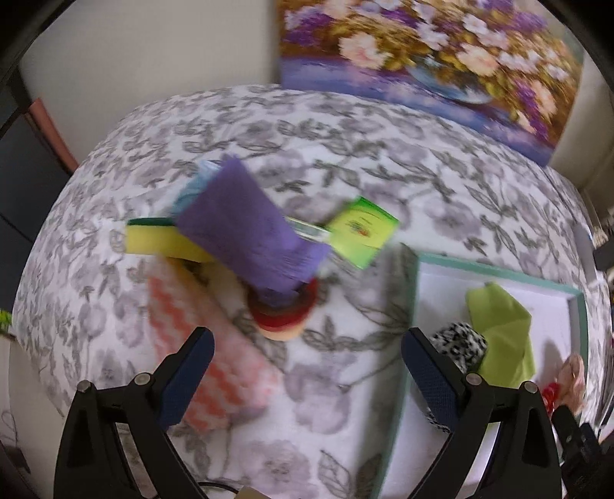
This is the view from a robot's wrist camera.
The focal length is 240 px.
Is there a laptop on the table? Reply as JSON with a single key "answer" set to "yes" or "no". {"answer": "no"}
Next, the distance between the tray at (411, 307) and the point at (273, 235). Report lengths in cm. Roughly 11.9 centimetres in a straight line.
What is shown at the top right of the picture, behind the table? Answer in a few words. a picture of flowers
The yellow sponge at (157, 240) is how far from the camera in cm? Estimated at 15.7 centimetres.
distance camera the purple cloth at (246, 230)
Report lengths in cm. Looks like 13.1 centimetres.
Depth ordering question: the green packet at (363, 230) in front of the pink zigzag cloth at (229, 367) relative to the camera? no
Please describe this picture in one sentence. Black gripper fingers reach over a table with a floral cover, where a purple cloth, a pink and white zigzag cloth and other small items lie beside a white tray holding more cloths.
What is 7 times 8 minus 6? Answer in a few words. 50
